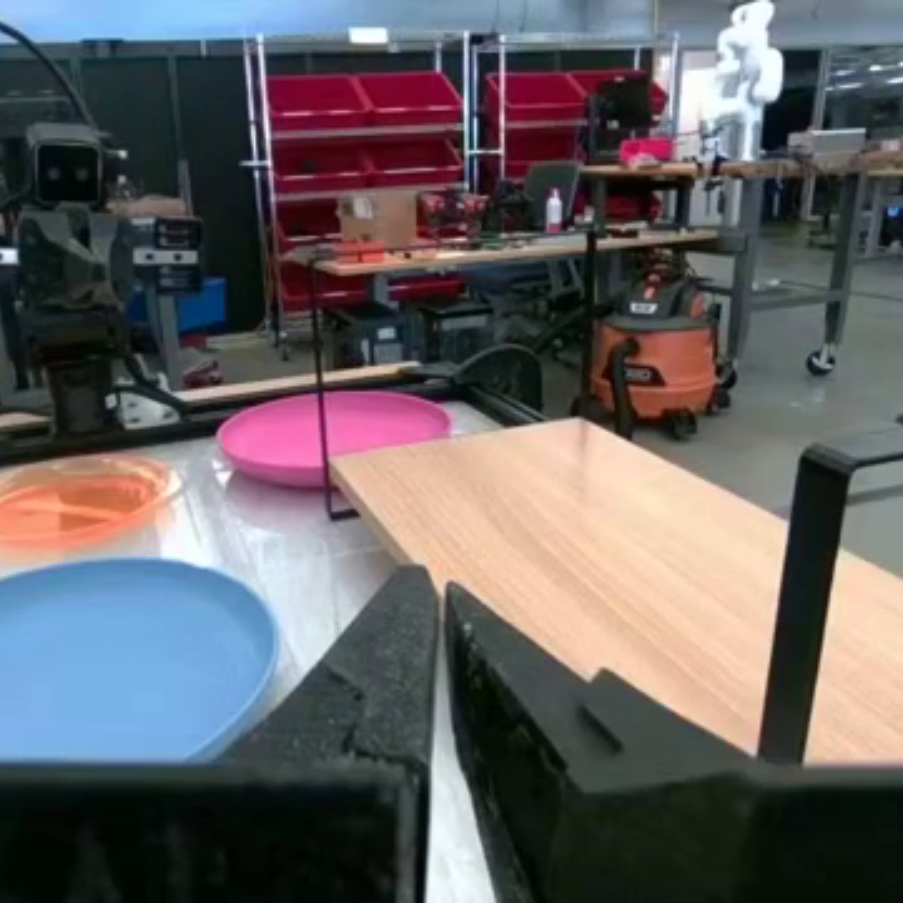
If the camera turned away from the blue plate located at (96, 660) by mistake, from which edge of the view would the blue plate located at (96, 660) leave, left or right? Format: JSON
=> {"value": "left"}
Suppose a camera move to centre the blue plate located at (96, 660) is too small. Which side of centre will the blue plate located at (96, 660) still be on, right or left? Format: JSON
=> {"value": "left"}
